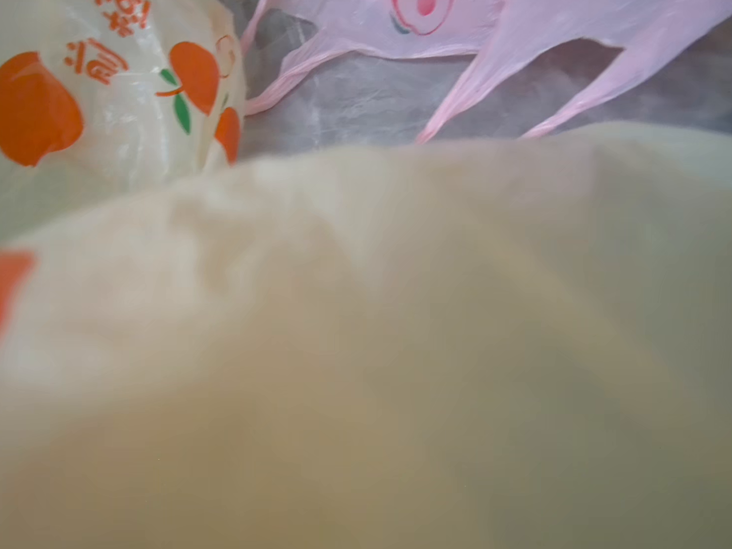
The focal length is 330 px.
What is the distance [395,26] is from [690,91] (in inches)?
8.61

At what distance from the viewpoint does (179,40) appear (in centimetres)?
20.6

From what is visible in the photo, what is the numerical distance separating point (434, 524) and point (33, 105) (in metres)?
0.25

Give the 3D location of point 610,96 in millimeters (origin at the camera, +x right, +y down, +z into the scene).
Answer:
(128, -87, 192)

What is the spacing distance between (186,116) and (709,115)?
1.115 ft

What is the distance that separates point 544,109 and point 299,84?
0.705ft

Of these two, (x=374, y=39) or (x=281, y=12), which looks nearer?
(x=374, y=39)

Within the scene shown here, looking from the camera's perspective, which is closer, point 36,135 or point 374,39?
point 36,135

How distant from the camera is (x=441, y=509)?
0.241 feet

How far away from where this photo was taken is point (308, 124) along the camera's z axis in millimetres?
300

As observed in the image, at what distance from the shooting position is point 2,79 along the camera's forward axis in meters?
0.14

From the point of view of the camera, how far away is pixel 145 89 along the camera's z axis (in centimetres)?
19.0

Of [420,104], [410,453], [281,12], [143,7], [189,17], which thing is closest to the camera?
[410,453]

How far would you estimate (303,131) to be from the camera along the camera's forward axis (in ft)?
0.98

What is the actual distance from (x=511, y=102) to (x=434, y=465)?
0.927 feet

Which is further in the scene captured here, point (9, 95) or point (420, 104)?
point (420, 104)

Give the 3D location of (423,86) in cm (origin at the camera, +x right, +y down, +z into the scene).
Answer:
(4.8, -15.1, 29.8)

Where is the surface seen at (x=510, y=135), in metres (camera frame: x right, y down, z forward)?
(0.105, -0.096, 0.263)

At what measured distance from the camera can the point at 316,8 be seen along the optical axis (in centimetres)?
33.8

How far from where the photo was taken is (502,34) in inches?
8.76

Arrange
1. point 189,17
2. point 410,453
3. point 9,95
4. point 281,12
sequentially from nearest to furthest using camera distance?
1. point 410,453
2. point 9,95
3. point 189,17
4. point 281,12

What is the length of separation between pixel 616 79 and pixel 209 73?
243mm

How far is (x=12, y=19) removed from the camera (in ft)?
0.47
